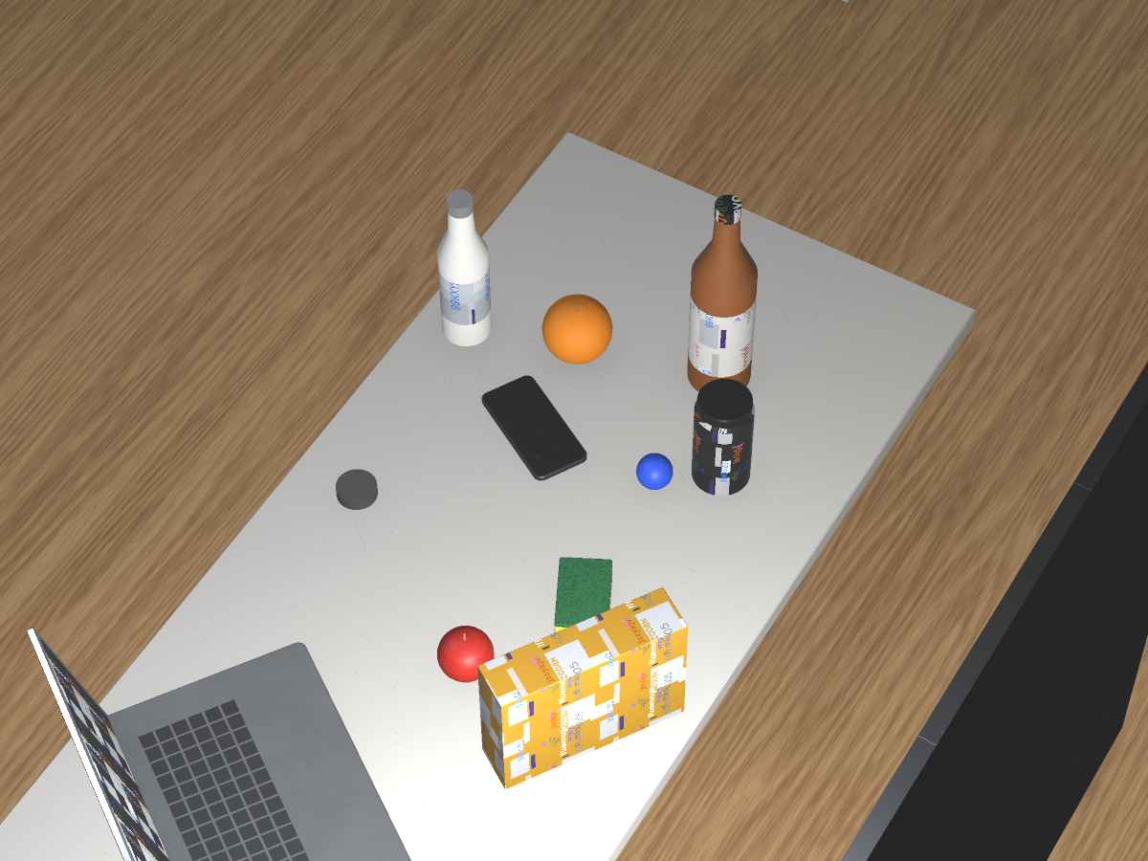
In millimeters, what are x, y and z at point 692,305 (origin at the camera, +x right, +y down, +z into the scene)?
(136, -144, 3337)

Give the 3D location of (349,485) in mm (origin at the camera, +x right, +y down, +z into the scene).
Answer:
(-259, 63, 3339)

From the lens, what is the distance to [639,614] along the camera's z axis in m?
3.044

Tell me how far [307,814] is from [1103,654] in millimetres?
1029

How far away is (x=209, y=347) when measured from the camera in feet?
14.501

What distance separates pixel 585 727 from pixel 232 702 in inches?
15.43

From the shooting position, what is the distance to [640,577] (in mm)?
3277

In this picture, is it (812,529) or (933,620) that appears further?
(933,620)

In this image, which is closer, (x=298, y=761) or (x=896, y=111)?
(x=298, y=761)

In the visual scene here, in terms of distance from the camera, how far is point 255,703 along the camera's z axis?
316.4cm

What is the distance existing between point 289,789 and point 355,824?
0.084 m

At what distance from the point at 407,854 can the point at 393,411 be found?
0.601 metres

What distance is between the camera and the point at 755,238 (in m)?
3.584

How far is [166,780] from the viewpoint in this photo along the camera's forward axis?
122.22 inches

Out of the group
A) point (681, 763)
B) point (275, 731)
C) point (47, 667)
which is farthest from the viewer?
point (681, 763)

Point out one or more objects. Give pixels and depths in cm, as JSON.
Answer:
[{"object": "box", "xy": [583, 687], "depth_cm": 302.5}, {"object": "bottle", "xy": [464, 275], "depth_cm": 337.9}]

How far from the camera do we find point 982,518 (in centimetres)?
421.7

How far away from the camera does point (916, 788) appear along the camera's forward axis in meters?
2.726
